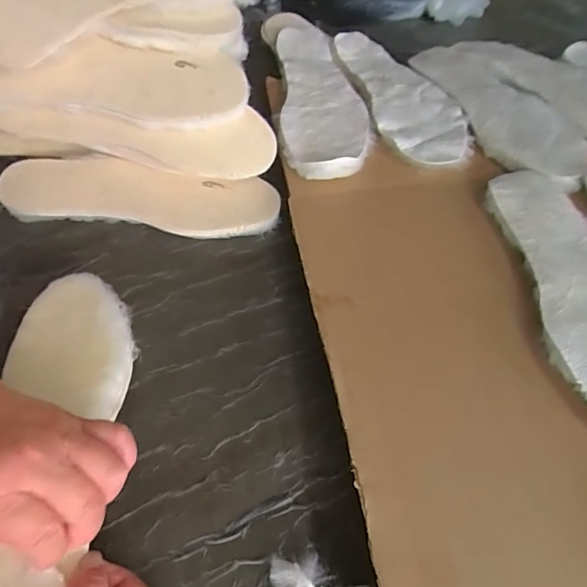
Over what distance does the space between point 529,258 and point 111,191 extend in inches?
15.66

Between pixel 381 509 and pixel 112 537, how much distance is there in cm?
19.0

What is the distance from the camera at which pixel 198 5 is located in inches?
16.57

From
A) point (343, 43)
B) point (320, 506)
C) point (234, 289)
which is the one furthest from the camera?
point (343, 43)

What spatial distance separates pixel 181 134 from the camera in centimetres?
43.4

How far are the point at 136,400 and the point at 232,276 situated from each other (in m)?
0.14

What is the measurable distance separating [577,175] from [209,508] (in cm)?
44.7

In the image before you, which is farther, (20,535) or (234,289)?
(234,289)

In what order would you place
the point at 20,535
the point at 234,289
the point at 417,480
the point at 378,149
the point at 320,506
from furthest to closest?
1. the point at 378,149
2. the point at 234,289
3. the point at 320,506
4. the point at 417,480
5. the point at 20,535

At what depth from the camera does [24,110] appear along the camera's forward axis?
41.8cm

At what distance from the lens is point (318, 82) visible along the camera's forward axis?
54.3 cm

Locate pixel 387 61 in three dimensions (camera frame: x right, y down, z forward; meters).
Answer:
(0.119, -0.295, 0.576)

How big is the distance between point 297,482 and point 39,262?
12.49 inches

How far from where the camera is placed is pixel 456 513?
28.0cm

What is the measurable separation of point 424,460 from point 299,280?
0.667 feet

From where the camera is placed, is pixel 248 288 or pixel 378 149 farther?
pixel 378 149

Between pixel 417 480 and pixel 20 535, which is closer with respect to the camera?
pixel 20 535

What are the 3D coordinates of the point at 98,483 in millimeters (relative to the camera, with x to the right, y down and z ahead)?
(-110, 107, 251)

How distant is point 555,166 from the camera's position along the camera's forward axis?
0.44m

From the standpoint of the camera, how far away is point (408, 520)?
27.8 centimetres

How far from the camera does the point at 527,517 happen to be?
276mm

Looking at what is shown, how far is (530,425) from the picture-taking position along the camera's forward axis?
0.31 m

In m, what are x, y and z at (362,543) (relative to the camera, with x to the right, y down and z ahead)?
(0.050, 0.179, 0.318)
